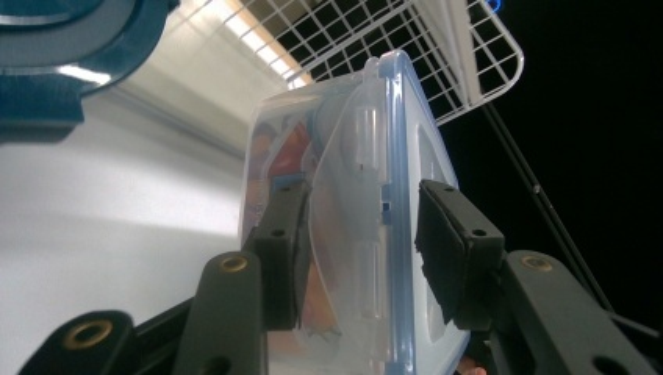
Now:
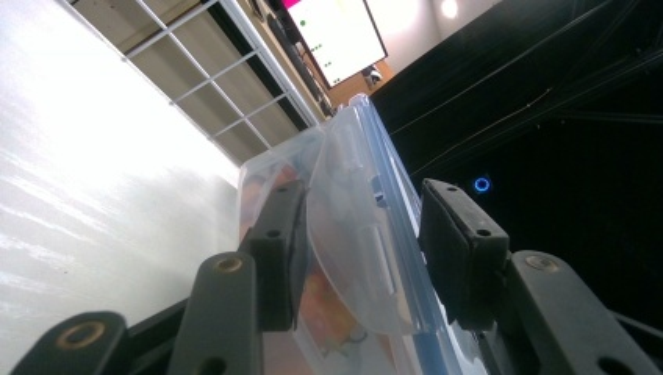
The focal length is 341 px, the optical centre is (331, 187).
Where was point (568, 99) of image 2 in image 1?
out of view
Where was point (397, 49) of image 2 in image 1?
out of view
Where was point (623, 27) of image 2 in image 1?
out of view
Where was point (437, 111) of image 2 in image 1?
out of view
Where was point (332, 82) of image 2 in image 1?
out of view
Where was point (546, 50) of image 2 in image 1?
out of view
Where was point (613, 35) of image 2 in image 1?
out of view
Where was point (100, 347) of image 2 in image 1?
on the gripper
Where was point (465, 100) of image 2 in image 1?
out of view
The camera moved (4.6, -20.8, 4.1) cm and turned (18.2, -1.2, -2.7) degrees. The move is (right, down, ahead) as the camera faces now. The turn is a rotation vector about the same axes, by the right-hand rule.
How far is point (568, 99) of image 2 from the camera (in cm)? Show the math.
Same point in image 1: out of view, so can't triangulate
Depth ≈ 127.2 cm
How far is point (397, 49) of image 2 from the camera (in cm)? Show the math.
Same point in image 1: out of view, so can't triangulate
Depth ≈ 349.8 cm
